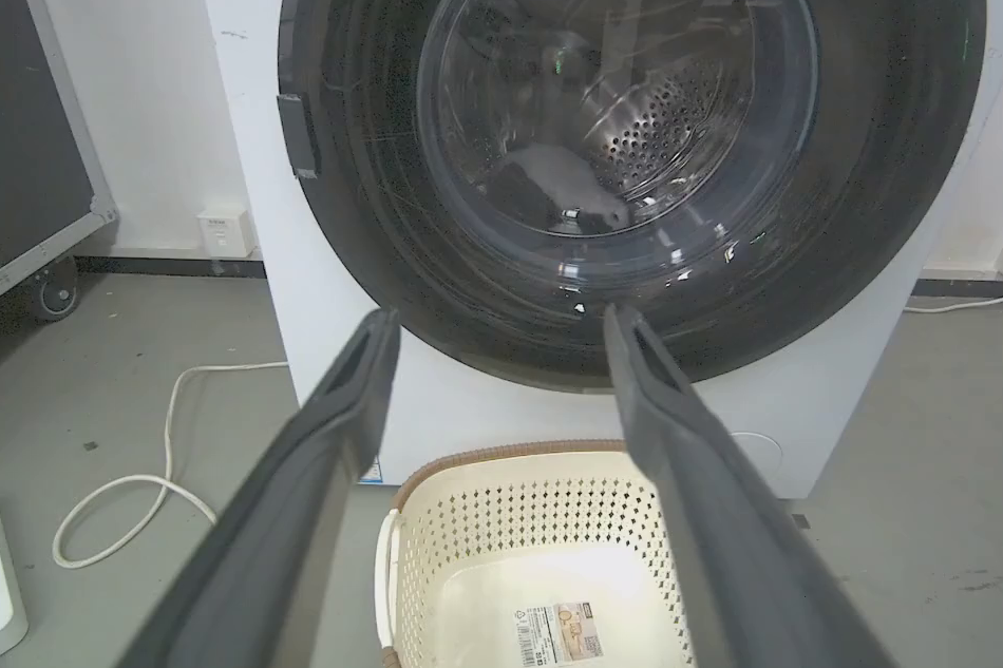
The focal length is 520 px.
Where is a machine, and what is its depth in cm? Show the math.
Position in the image: (580, 116)
Endpoints: (253, 210), (946, 210)
Size in the image = 946 - 253 = 693 px
Physical size ≈ 59.6 cm
Distance = focal length × physical size / size in the image = 520 × 59.6 / 693 = 44.7 cm
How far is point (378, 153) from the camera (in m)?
0.409
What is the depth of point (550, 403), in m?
0.558
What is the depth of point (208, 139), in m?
0.994
